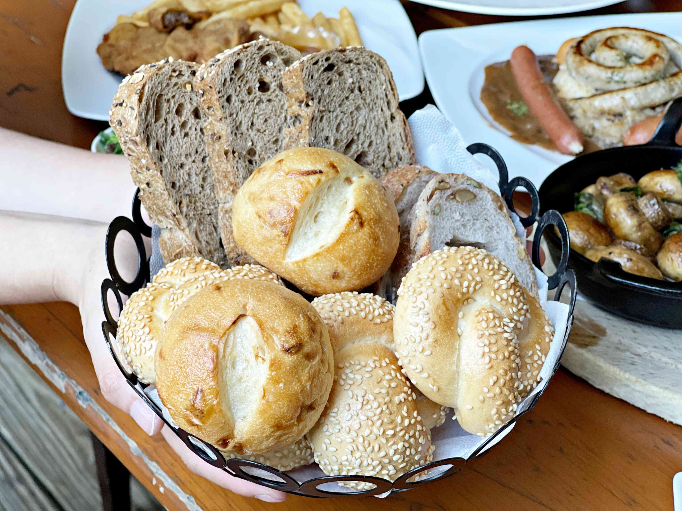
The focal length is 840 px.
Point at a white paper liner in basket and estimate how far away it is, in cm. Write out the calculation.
Position in the image: (440, 159)
Edges: (389, 493), (457, 132)
Apparent span = √((457 - 389)² + (493 - 132)²) = 367 px
Actual span ≈ 23.2 cm
Depth = focal length × actual span / apparent span = 840 × 23.2 / 367 = 53.1 cm
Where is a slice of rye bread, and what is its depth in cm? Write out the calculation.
Position in the image: (241, 120)
Edges: (231, 264), (254, 41)
Apparent span = √((254 - 231)² + (264 - 41)²) = 224 px
Actual span ≈ 13.4 cm
Depth = focal length × actual span / apparent span = 840 × 13.4 / 224 = 50.2 cm
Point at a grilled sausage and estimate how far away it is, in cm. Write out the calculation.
Position in the image: (543, 102)
Edges: (513, 50), (575, 154)
Apparent span = √((575 - 513)² + (154 - 50)²) = 121 px
Actual span ≈ 10.1 cm
Depth = focal length × actual span / apparent span = 840 × 10.1 / 121 = 70.1 cm
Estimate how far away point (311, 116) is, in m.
0.504
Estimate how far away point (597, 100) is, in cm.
70.0
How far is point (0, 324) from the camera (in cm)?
54.8
